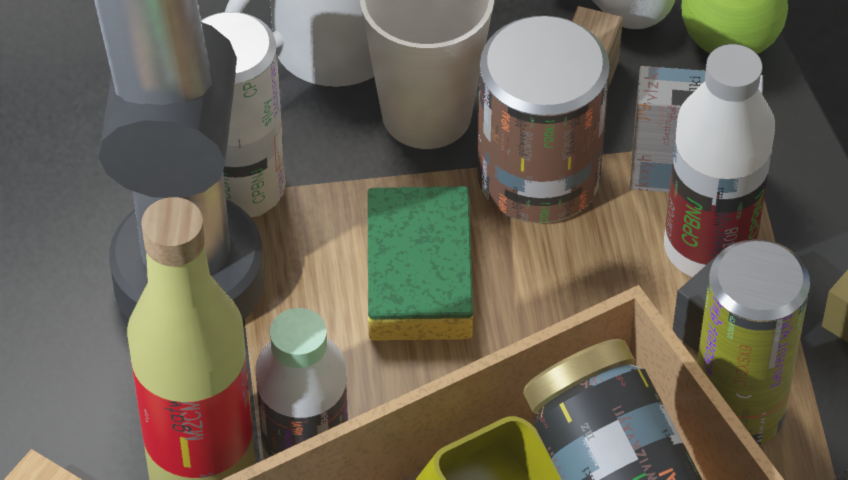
viewer distance to the bottle seen at (719, 161) (meters) ... 1.5
the sponge seen at (419, 263) distance to camera (meters) ... 1.6
distance from camera to the spot at (745, 425) (meters) ... 1.5
